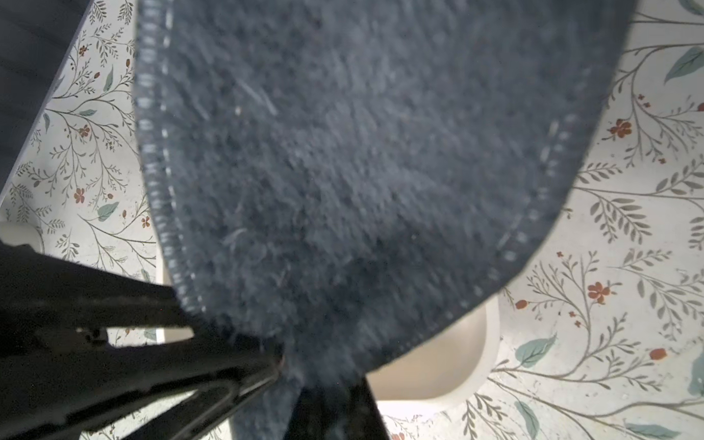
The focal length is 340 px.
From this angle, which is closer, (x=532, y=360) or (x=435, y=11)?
(x=435, y=11)

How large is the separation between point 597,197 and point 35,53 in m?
0.664

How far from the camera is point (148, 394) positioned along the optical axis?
74mm

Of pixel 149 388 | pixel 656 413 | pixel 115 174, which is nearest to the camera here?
pixel 149 388

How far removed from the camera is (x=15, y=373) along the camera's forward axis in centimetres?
6.3

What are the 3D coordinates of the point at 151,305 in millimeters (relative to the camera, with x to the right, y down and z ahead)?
(-51, 20, 87)

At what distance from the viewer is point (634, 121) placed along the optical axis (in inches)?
10.09

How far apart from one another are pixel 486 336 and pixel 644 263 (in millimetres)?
139

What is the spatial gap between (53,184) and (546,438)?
1.840ft

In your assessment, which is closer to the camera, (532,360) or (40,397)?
(40,397)

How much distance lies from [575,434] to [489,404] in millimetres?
55

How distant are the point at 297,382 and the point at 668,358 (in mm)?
275

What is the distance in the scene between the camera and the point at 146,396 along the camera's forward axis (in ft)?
0.240

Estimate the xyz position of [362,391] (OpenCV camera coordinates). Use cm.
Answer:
(0.2, 3.9, 8.6)

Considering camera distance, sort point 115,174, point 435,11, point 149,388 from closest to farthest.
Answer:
point 435,11, point 149,388, point 115,174

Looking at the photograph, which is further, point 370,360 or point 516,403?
point 516,403

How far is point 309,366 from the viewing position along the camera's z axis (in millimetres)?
87

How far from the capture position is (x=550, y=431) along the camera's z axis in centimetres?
25.6

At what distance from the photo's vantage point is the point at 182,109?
0.059m

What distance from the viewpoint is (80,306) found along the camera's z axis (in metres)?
0.079

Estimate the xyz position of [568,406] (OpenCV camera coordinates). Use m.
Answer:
(0.151, 0.121, 0.255)

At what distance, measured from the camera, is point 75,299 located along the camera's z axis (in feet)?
0.258
